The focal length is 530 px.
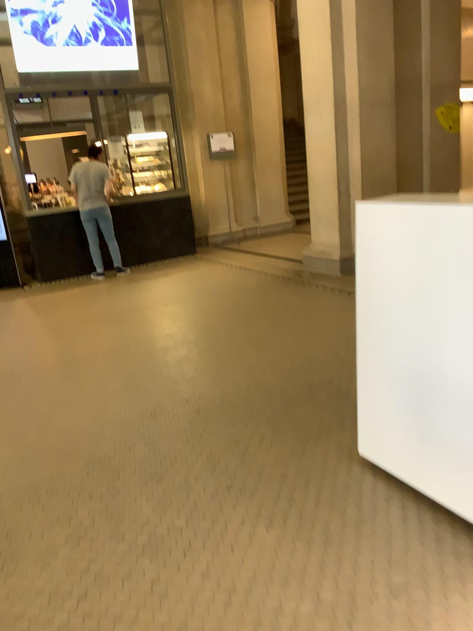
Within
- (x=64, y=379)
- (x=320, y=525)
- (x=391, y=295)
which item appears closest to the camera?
(x=391, y=295)

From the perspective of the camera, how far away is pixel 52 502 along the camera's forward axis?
2338mm

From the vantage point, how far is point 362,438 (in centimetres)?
233

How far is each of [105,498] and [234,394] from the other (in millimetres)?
1106

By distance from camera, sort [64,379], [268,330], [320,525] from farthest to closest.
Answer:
[268,330] → [64,379] → [320,525]

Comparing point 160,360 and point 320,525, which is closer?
point 320,525

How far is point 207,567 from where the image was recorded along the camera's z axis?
187 centimetres

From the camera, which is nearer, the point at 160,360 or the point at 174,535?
the point at 174,535

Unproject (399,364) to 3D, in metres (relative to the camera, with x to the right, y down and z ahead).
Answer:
(0.60, 0.19, 1.96)

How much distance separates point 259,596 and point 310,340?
2.44 meters

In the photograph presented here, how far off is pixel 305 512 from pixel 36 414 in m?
1.89

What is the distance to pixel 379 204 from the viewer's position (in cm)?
184

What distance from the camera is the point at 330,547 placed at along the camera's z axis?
1.90m

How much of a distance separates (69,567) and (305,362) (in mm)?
2078

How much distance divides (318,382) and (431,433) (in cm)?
138

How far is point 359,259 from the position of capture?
199 cm

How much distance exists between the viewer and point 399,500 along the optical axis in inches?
82.5

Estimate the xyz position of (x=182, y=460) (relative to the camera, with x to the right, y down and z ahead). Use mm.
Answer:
(-268, 715, 2551)

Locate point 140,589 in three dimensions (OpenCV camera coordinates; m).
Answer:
(-0.33, 0.95, 1.80)

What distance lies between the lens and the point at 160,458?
2592 millimetres

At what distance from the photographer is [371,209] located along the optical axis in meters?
1.86

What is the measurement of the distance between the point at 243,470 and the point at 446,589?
99 cm
